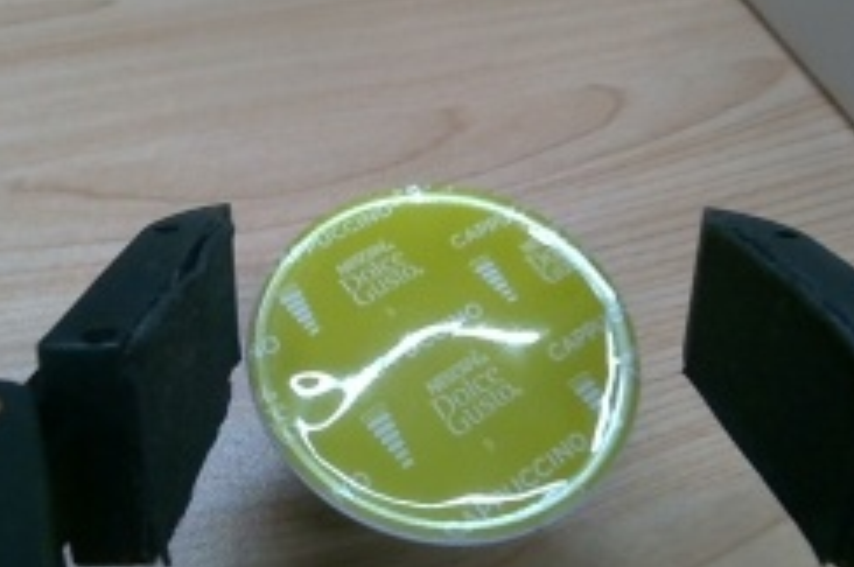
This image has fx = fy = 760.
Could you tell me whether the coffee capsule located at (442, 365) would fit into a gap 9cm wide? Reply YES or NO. YES
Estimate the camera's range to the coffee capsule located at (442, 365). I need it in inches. 3.5in, roughly.
